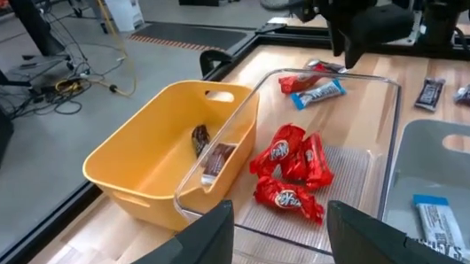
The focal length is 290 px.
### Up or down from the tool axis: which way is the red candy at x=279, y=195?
down

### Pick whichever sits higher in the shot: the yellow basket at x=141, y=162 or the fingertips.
the yellow basket at x=141, y=162

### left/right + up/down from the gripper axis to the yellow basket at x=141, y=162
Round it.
left 16 centimeters, then down 7 centimeters

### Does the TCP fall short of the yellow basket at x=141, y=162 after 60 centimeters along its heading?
no

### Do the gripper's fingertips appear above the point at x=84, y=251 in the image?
yes

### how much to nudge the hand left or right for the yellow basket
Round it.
left 16 centimeters

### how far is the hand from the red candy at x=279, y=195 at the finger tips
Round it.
21 centimeters

